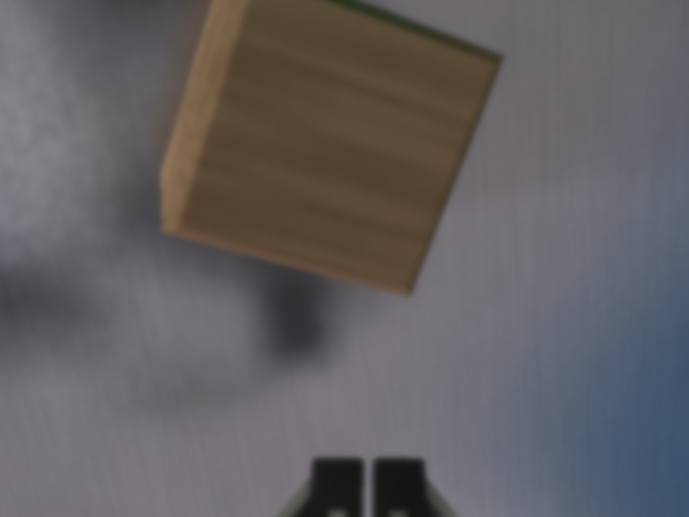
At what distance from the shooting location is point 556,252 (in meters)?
0.136

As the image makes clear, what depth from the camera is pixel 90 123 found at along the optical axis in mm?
114

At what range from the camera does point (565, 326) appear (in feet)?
0.464

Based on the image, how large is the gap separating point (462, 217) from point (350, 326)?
0.025 m

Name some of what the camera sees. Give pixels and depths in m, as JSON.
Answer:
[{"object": "block", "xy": [321, 132], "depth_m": 0.090}]

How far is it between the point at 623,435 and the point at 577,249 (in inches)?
1.54

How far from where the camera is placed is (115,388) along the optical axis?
0.128 metres

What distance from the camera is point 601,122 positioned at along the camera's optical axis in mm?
130

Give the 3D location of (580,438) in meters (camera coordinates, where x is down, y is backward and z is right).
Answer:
(0.032, -0.150, 0.043)

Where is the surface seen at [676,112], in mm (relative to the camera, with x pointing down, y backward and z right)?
(-23, -132, 53)

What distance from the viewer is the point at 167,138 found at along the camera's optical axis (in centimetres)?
11.7

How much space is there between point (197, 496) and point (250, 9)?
0.276 ft

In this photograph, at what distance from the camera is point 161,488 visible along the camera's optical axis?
0.445ft

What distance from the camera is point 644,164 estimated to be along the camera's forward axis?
0.134 m
